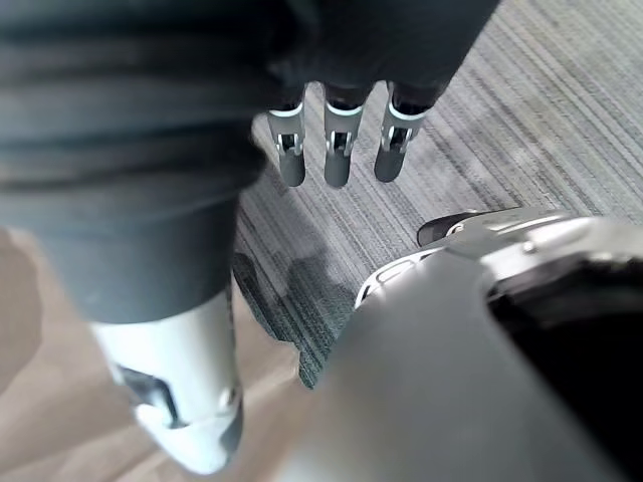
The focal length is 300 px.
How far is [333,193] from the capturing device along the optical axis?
24.14 inches

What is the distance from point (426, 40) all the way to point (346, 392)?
4.05 inches

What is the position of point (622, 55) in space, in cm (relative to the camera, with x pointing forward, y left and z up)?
(47.2, -50.0, 32.0)

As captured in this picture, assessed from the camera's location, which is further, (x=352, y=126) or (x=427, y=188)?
(x=427, y=188)

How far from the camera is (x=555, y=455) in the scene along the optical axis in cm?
7.5

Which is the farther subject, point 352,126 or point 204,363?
point 352,126

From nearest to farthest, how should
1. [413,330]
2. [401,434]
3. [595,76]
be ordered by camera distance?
[401,434] → [413,330] → [595,76]

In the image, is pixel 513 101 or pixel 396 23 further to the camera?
pixel 513 101

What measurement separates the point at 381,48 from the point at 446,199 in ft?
1.788

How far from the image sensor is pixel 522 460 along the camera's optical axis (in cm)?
7.5

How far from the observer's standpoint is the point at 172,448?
0.080 m

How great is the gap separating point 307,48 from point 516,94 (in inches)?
24.69

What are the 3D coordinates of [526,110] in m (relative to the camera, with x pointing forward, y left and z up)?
(0.517, -0.365, 0.243)

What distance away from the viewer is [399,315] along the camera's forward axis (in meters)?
0.127

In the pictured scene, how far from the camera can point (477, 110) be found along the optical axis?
54.0cm

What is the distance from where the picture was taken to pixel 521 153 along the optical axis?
1.705 ft

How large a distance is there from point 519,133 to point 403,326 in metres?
0.562

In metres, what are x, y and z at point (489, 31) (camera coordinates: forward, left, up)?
(0.534, -0.313, 0.393)

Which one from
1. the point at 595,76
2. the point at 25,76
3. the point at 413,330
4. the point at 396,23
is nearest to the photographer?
the point at 25,76

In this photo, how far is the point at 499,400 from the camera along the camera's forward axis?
88mm

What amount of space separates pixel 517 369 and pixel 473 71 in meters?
0.616

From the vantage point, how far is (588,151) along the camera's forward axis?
0.490 m

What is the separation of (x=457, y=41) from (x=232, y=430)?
11.1 centimetres
